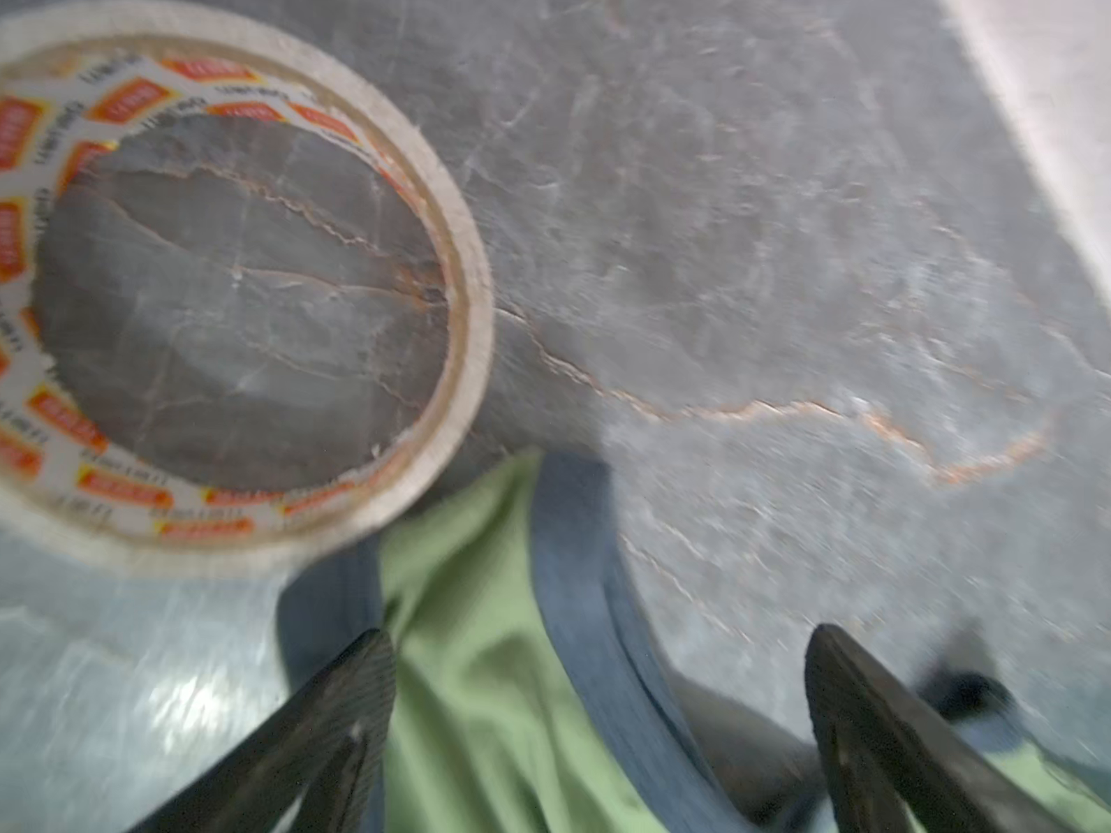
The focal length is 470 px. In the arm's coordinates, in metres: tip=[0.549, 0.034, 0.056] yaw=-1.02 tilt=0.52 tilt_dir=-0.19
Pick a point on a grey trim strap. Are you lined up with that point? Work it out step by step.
Grey trim strap: at (596, 625)
Going straight down, the gripper lands at: (552, 591)
Gap right in the picture ≈ 0.012 m
Gap up in the picture ≈ -0.012 m
Picture right, in the arm's axes = (cos(yaw), sin(yaw)) = (cos(-1.02), sin(-1.02)) = (0.523, -0.852)
Picture up, in the arm's axes = (-sin(yaw), cos(yaw)) = (0.852, 0.523)
Move = gap right × picture right + gap up × picture up = 0.012 × (0.523, -0.852) + (-0.012) × (0.852, 0.523) = (-0.004, -0.017) m
Goal = tip + move = (0.549, 0.034) + (-0.004, -0.017) = (0.545, 0.017) m
Length of the move = √((-0.004)² + (-0.017)²) = 0.017 m
Lined up (within 0.02 m)? 0.017 < 0.02, so yes
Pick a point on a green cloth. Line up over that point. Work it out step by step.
Green cloth: at (498, 758)
Going straight down, the gripper lands at: (552, 591)
Gap right in the picture ≈ -0.015 m
Gap up in the picture ≈ -0.043 m
Picture right, in the arm's axes = (cos(yaw), sin(yaw)) = (cos(-1.02), sin(-1.02)) = (0.523, -0.852)
Picture up, in the arm's axes = (-sin(yaw), cos(yaw)) = (0.852, 0.523)
Move = gap right × picture right + gap up × picture up = -0.015 × (0.523, -0.852) + (-0.043) × (0.852, 0.523) = (-0.044, -0.010) m
Goal = tip + move = (0.549, 0.034) + (-0.044, -0.010) = (0.505, 0.024) m
Length of the move = √((-0.044)² + (-0.010)²) = 0.045 m
Lined up already (within 0.02 m)? 0.045 ≥ 0.02, so no
